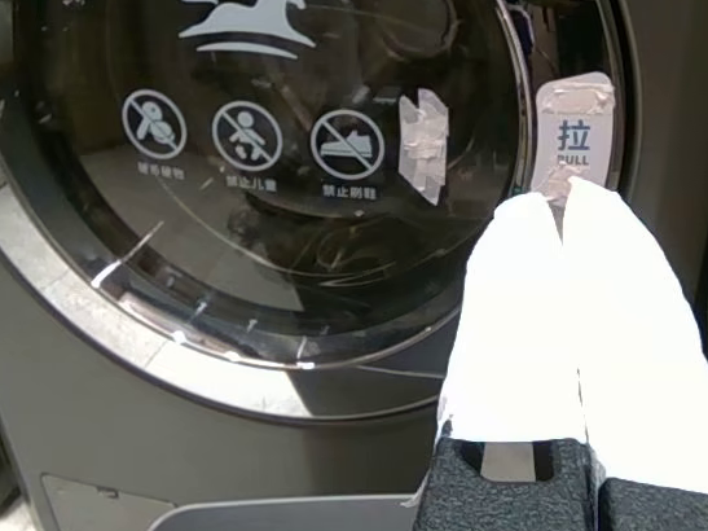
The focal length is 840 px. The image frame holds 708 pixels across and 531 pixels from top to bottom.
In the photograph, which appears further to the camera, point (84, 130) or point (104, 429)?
point (104, 429)

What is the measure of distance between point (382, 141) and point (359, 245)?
91 millimetres

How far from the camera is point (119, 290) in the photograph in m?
0.745

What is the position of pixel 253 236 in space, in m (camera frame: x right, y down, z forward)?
(-0.077, -0.024, 0.685)

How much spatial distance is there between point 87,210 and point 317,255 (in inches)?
7.69

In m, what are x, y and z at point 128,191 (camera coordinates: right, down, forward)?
(-0.174, -0.060, 0.702)

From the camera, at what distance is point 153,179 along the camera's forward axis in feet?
2.253

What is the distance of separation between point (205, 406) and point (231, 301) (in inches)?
4.68

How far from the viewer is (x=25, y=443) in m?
0.923

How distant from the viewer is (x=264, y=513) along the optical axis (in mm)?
686

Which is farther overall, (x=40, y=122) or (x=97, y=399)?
(x=97, y=399)

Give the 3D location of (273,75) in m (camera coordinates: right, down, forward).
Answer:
(-0.054, -0.134, 0.607)

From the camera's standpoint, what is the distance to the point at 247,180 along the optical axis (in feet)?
2.152

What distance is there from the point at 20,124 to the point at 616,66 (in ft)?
1.488

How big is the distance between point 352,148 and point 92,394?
385 millimetres

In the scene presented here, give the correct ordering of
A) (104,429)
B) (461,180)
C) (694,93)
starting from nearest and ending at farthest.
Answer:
(694,93) < (461,180) < (104,429)

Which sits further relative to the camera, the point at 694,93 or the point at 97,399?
the point at 97,399

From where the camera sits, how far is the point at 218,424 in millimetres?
805

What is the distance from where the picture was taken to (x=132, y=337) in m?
0.762

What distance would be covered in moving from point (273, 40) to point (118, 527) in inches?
23.25

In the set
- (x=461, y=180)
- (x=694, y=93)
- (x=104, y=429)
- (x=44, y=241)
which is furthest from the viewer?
(x=104, y=429)

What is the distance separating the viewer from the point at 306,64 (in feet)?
1.960

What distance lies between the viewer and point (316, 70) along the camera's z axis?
59.7cm
